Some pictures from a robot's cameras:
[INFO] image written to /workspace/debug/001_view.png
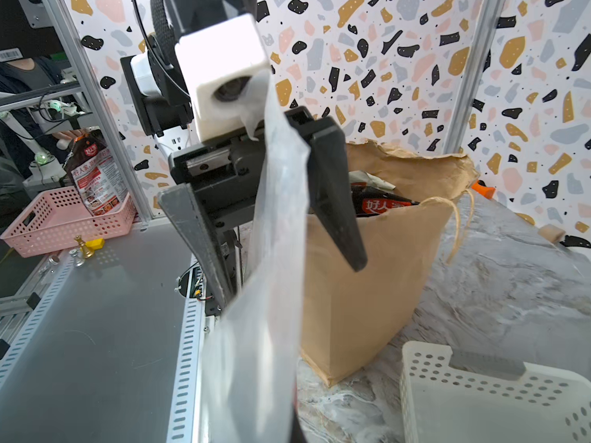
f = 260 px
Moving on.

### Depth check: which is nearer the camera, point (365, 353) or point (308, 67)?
Point (365, 353).

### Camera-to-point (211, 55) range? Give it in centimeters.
Roughly 9.5 cm.

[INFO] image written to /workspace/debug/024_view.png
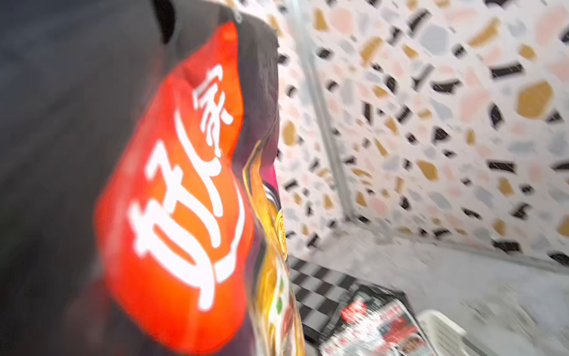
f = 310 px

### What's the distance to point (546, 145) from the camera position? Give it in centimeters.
Roughly 61.5 cm.

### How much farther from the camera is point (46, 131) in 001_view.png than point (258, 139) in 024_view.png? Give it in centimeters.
55.2 cm.

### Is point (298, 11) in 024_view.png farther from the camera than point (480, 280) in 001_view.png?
Yes.

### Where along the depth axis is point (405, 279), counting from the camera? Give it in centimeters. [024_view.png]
Roughly 72.0 cm.

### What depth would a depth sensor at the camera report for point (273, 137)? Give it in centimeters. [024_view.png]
Roughly 13.2 cm.

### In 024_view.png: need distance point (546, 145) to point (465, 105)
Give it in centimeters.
Roughly 15.7 cm.

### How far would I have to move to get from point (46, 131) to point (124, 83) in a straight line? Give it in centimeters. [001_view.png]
Roughly 31.1 cm.

